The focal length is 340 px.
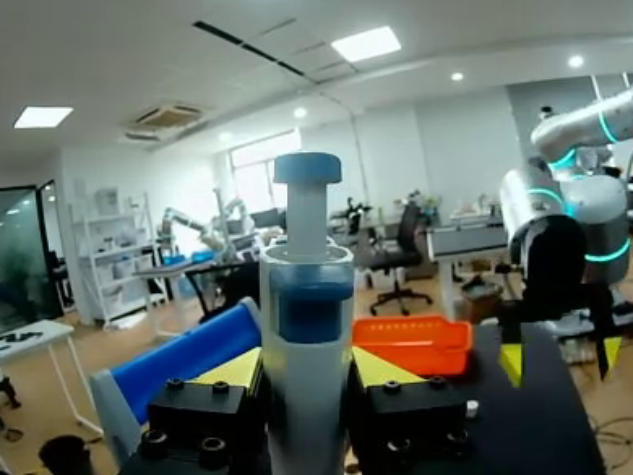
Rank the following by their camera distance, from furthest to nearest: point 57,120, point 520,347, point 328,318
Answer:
point 57,120 > point 520,347 > point 328,318

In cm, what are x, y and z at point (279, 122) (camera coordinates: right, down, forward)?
(-55.8, -178.1, 510.7)

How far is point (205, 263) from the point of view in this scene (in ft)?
11.025

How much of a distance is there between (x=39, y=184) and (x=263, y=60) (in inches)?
167.99

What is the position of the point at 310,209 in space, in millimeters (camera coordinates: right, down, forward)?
(-1, -7, 82)

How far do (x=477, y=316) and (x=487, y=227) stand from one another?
67.0cm

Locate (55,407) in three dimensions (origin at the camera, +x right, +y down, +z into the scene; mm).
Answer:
(-1929, 1318, 1798)

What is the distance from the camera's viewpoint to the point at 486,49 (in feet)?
10.360

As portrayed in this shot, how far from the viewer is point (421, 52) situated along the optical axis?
11.074ft

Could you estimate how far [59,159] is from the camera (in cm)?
386.5

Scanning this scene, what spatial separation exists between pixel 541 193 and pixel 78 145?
5.358 m

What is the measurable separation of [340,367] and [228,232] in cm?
342.3

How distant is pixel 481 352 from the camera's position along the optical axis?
724 millimetres

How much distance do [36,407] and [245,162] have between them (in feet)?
17.287

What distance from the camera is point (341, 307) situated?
7.9cm

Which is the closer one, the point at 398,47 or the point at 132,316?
the point at 398,47

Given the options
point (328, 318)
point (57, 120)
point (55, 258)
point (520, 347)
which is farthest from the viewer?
point (55, 258)

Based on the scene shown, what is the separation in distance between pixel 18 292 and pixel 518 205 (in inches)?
247.78

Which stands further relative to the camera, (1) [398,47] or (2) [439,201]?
(2) [439,201]

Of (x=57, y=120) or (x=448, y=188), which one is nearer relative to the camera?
(x=57, y=120)

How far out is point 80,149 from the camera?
13.253 ft

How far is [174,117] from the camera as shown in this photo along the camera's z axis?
13.281ft

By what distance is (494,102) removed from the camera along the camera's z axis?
15.128 ft
